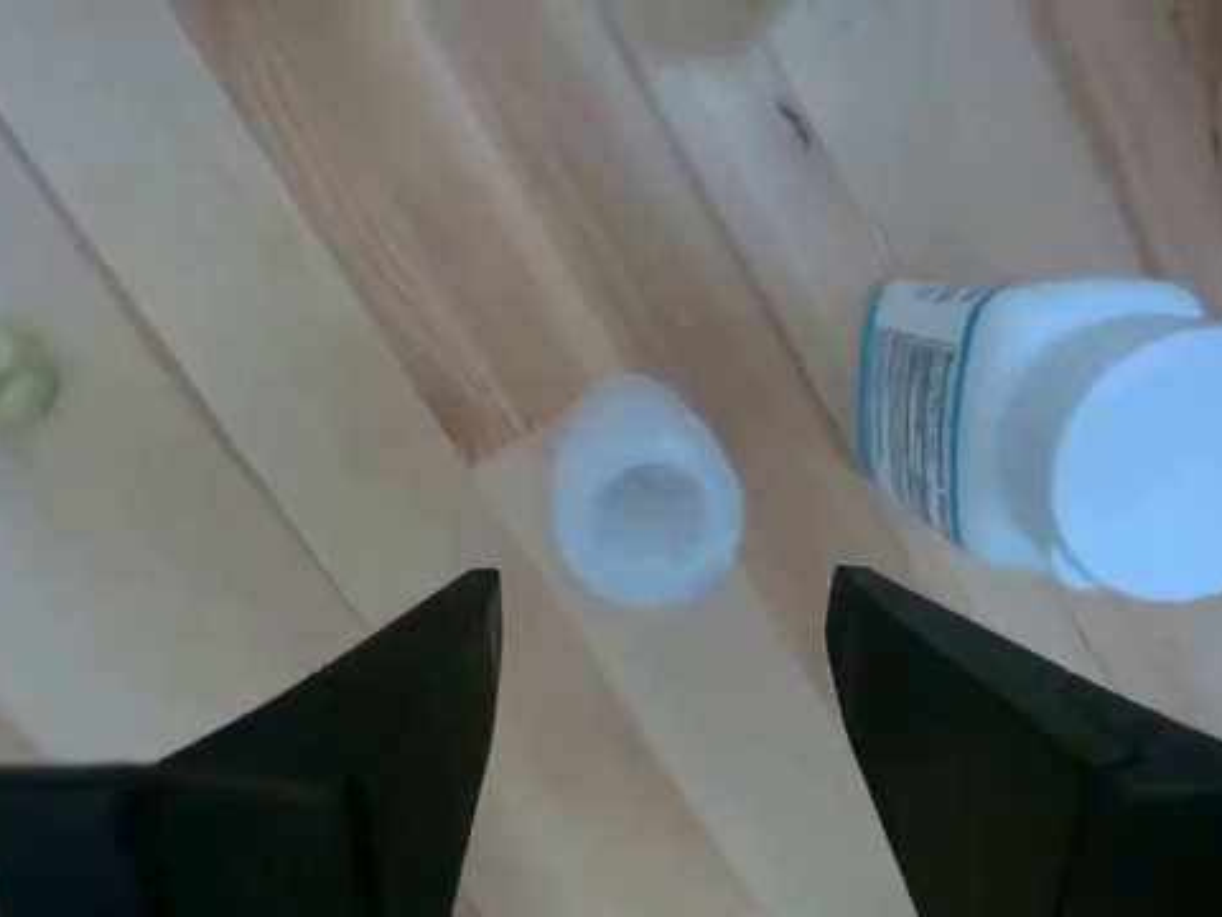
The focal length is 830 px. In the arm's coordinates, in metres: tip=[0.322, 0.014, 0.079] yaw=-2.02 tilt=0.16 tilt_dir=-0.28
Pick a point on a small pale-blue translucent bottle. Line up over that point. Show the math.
Small pale-blue translucent bottle: at (642, 497)
Spot straight below the gripper: (664, 545)
Error right in the image ≈ -0.003 m
Error up in the image ≈ 0.008 m
Image right, in the arm's axes = (cos(yaw), sin(yaw)) = (cos(-2.02), sin(-2.02)) = (-0.434, -0.901)
Image up, in the arm's axes = (-sin(yaw), cos(yaw)) = (0.901, -0.434)
Move = error right × image right + error up × image up = -0.003 × (-0.434, -0.901) + 0.008 × (0.901, -0.434) = (0.009, -0.001) m
New position = tip + move = (0.322, 0.014) + (0.009, -0.001) = (0.331, 0.013) m
Length of the move = √(0.009² + (-0.001)²) = 0.009 m
Lined up to begin with (within 0.02 m)? 0.009 < 0.02, so yes
